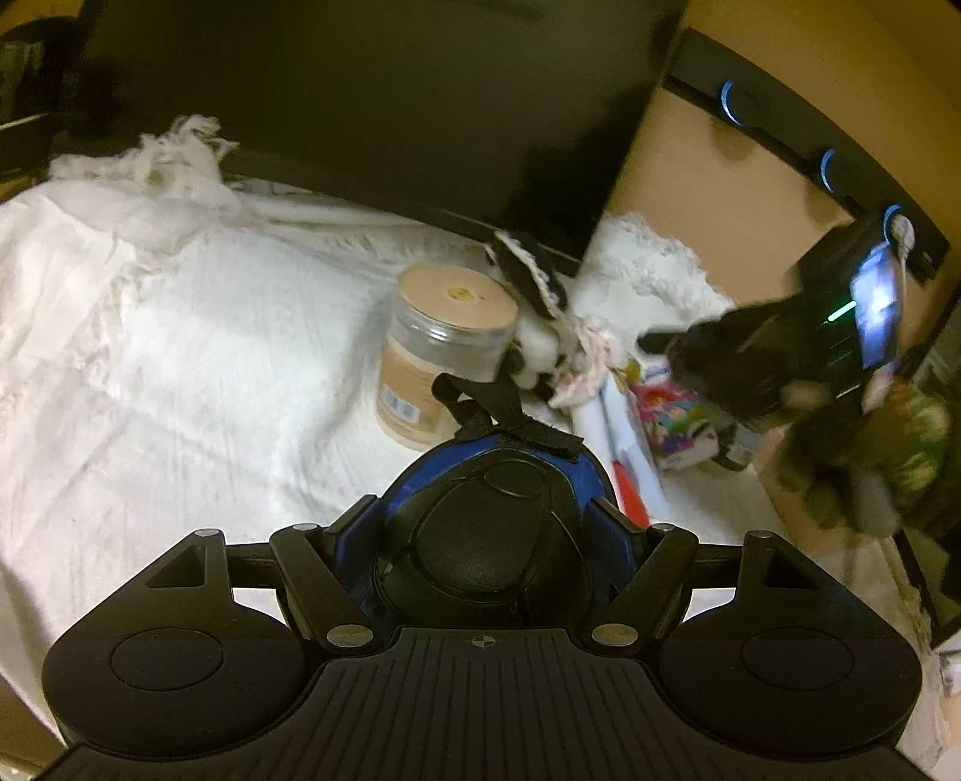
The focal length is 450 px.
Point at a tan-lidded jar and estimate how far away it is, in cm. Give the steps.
Pixel: (448, 355)
Edge pixels: (382, 347), (497, 369)
Apparent size = sqrt((497 - 382)^2 + (369 - 347)^2) = 117 px
True size ≈ 6.9 cm
Distance from the camera = focal length * true size / apparent size = 450 * 6.9 / 117 = 26.5 cm
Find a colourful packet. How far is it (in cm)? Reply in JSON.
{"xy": [673, 421], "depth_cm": 36.0}
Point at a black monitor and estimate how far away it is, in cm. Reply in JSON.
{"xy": [391, 91], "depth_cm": 32.2}
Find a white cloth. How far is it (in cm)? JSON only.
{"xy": [181, 361], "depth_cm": 25.3}
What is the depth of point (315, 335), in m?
0.290
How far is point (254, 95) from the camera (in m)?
0.322
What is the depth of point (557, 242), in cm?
37.5
